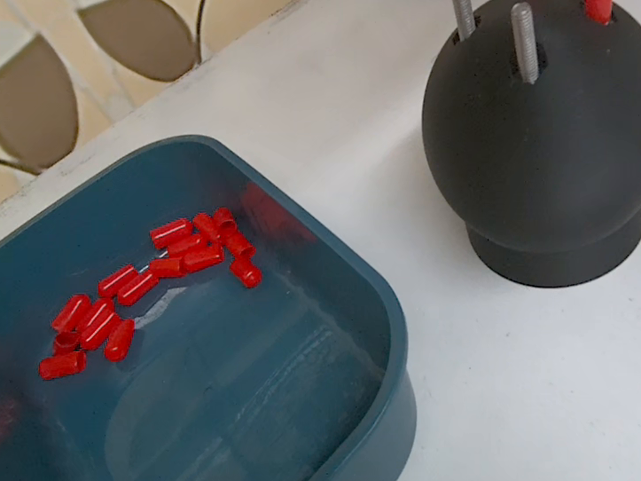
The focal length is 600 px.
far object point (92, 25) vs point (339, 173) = point (92, 25)
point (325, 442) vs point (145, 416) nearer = point (325, 442)
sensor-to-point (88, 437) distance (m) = 0.34
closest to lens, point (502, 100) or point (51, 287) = point (502, 100)
